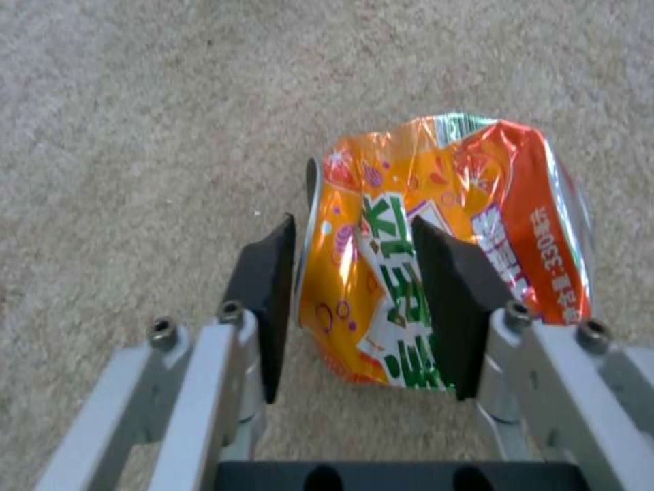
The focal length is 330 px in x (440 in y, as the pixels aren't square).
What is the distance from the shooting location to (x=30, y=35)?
20.0cm

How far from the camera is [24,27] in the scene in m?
0.202
